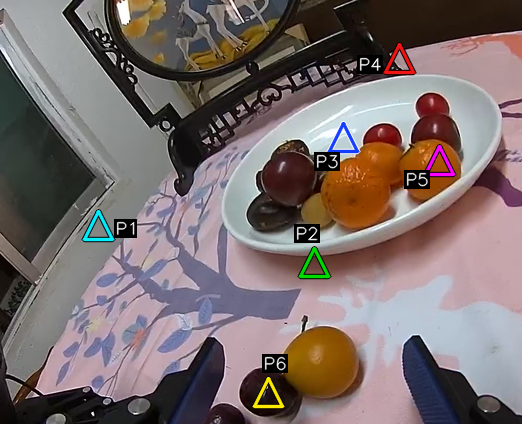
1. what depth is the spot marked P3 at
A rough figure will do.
0.33 meters
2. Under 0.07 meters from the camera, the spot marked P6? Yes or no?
no
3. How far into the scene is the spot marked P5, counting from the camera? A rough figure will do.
0.17 meters
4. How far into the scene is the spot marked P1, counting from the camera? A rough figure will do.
1.25 meters
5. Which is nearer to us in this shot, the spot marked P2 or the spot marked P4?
the spot marked P2
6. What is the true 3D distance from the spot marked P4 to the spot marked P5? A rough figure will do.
0.40 meters
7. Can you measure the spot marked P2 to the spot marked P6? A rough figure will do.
0.10 meters
